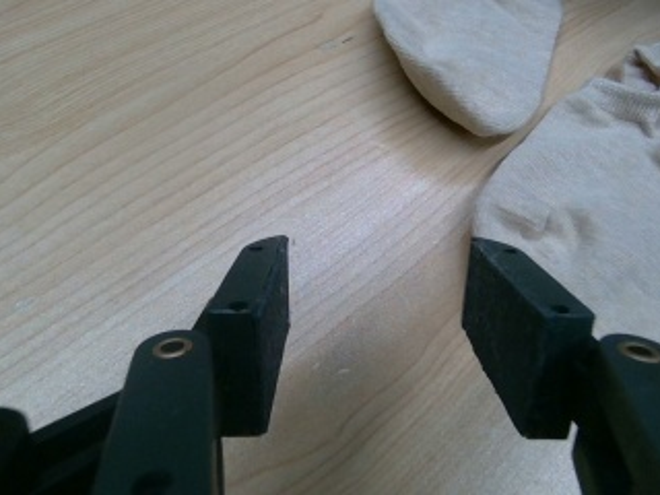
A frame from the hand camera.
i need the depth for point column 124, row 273 0.136 m
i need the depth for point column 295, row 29 0.201 m
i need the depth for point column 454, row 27 0.208 m
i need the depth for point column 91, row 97 0.173 m
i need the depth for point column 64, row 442 0.061 m
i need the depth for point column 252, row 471 0.111 m
